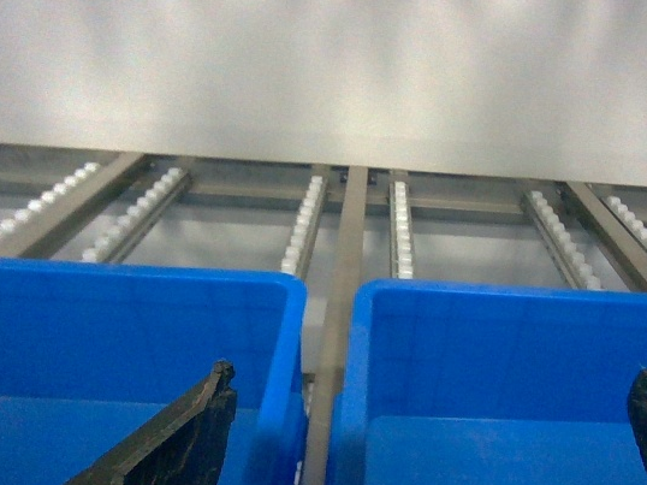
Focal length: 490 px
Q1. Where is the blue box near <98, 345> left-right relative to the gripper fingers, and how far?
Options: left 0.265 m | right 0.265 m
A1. left 0.265 m

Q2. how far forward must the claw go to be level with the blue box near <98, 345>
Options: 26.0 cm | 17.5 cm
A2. 26.0 cm

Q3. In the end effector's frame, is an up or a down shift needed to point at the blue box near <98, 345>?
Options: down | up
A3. down

